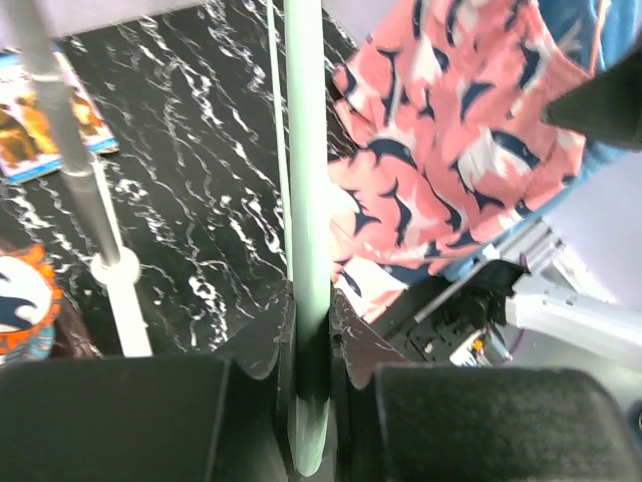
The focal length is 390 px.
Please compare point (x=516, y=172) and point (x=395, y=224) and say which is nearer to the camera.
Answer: Point (x=516, y=172)
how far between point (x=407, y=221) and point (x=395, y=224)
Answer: 25 mm
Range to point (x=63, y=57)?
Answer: 647 mm
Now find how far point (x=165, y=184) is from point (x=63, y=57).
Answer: 288 mm
